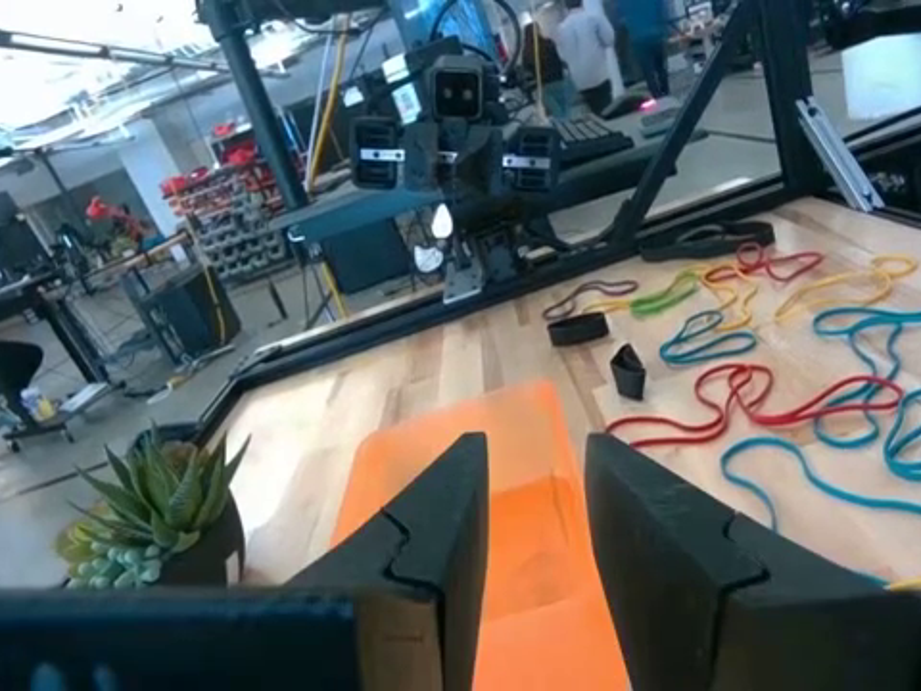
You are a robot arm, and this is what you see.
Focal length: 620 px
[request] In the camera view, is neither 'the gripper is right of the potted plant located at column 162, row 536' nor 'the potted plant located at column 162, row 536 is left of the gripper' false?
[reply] yes
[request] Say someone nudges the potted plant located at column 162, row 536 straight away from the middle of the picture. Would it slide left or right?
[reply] left
